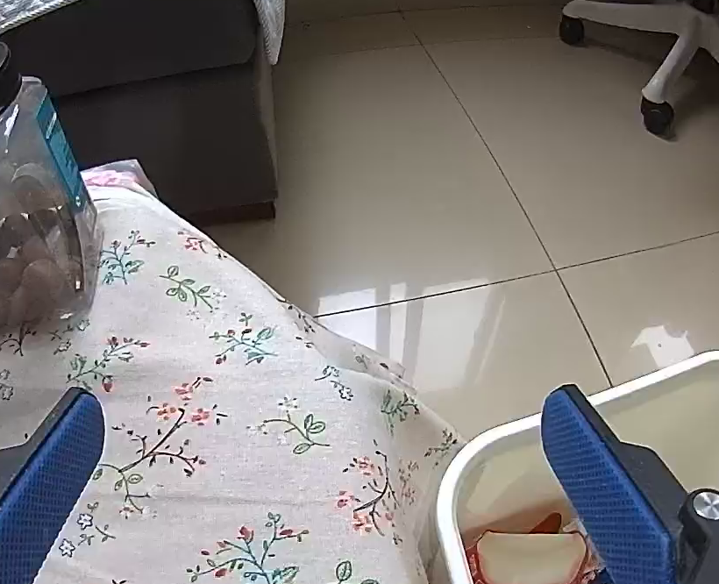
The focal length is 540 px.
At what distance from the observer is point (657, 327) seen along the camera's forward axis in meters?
0.60

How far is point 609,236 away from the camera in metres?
0.69

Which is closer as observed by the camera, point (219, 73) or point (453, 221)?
point (219, 73)

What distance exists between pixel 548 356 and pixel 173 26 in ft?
1.73

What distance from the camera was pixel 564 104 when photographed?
2.857ft

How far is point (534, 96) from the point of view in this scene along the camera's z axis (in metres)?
0.89

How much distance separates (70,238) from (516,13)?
3.731 ft

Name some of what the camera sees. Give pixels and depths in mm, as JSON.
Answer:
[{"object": "office chair", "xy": [698, 39], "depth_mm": 827}, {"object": "grey sofa", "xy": [151, 48], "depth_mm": 463}, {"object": "white bin", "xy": [658, 382], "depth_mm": 271}]

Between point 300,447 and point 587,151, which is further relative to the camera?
point 587,151

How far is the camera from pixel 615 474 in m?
0.08

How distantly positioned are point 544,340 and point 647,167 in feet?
1.30

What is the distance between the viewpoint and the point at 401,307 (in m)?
0.64

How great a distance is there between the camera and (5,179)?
0.22 metres

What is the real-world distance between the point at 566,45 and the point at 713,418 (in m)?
0.95

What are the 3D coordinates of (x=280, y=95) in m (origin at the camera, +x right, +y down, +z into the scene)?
(-0.137, -0.343, 0.896)

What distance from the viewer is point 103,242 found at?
1.132 ft

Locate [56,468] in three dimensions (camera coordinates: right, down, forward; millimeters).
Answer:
(-56, 34, 86)

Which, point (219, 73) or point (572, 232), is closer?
point (219, 73)
